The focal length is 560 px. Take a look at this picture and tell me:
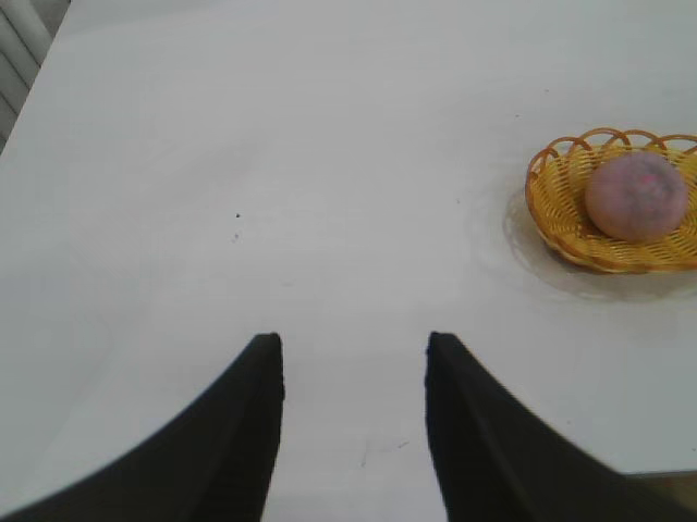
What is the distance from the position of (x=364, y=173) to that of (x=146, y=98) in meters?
0.230

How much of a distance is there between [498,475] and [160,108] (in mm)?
526

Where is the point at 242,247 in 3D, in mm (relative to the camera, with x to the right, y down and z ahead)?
(-88, 1, 437)

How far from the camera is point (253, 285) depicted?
0.417 meters

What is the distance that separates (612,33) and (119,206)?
51.7 centimetres

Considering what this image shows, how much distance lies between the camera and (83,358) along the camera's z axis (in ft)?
1.263

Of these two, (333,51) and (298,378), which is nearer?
(298,378)

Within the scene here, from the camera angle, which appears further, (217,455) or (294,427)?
(294,427)

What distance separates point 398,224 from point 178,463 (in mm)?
381

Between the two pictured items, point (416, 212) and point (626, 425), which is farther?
point (416, 212)

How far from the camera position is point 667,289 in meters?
0.399

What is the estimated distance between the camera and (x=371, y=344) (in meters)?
0.386

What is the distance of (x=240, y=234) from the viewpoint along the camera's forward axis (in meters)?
0.445

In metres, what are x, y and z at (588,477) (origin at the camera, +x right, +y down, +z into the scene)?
(0.029, 0.029, 0.071)

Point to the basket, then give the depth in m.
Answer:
(559, 218), 0.396 m

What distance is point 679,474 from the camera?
0.323 metres

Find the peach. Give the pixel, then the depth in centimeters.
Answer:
(636, 197), 37.0 centimeters

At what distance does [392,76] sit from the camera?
55.7 cm

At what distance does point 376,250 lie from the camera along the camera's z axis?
43.2cm
